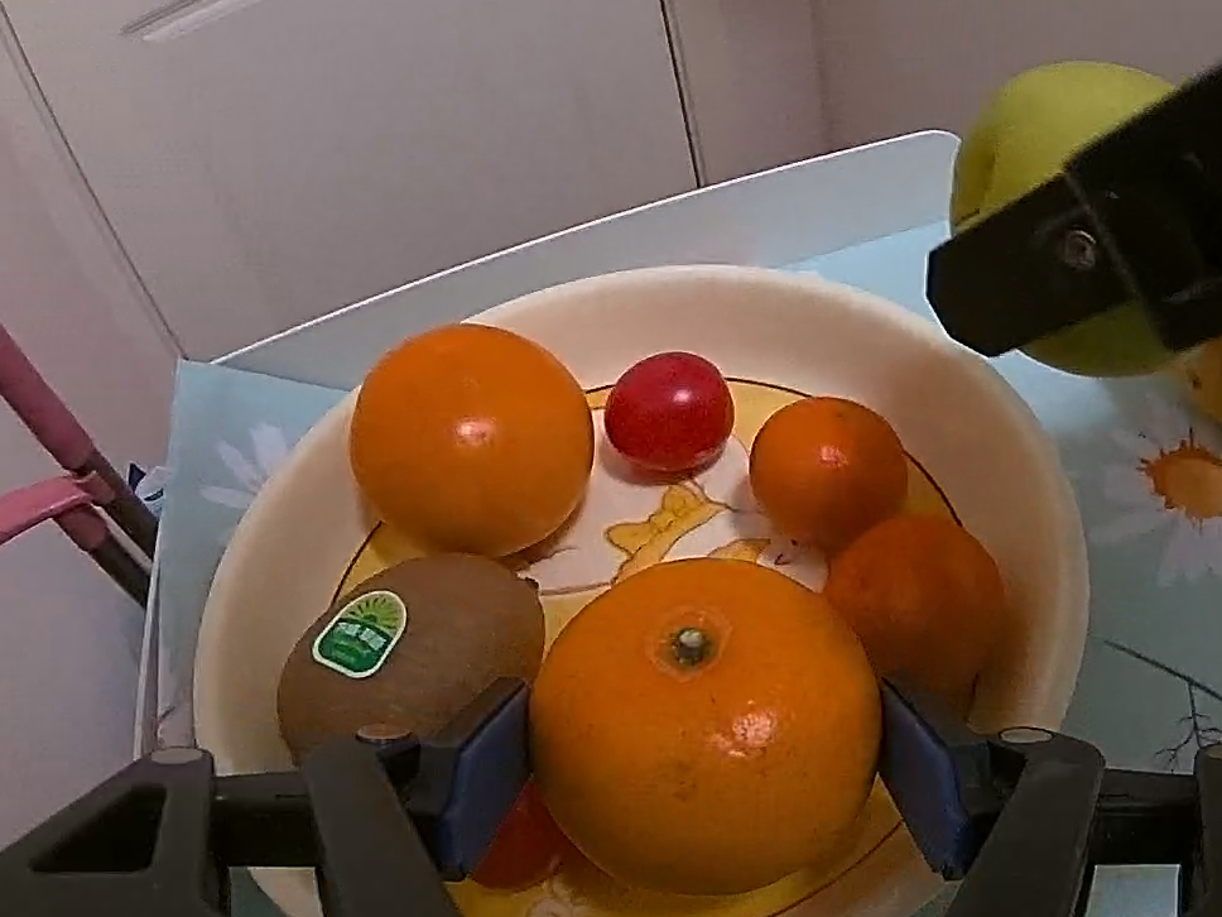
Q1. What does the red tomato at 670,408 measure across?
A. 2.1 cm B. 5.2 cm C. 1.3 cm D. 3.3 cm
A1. D

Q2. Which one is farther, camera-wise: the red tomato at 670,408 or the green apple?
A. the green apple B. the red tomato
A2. B

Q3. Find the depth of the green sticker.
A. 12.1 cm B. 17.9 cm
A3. B

